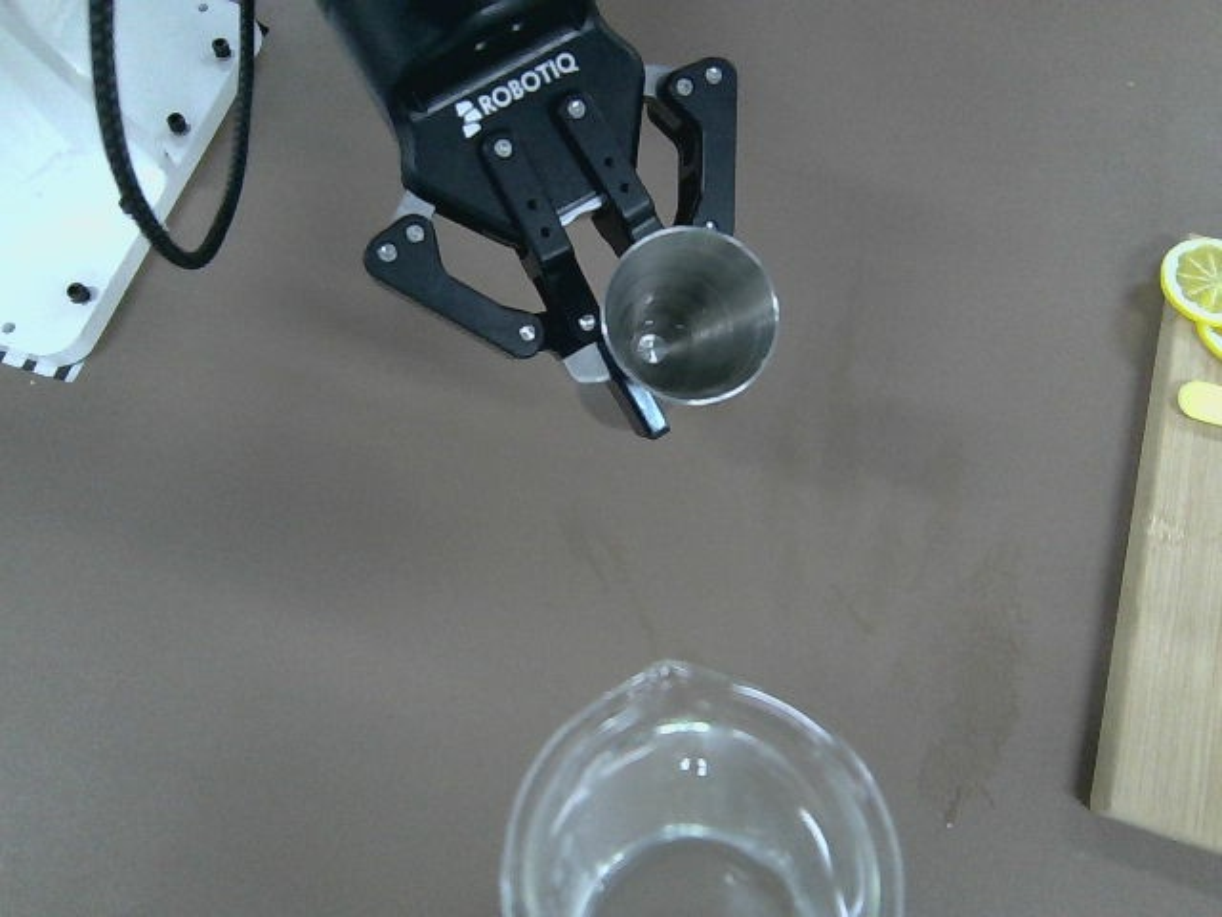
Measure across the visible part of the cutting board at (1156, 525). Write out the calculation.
Physical size ≈ 24.7 cm
Opposite edges: (1156, 360), (1156, 831)
Size in pixels = 831 - 360 = 471 px
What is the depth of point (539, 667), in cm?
43.9
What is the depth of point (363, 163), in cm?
53.8
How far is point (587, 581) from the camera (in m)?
0.453
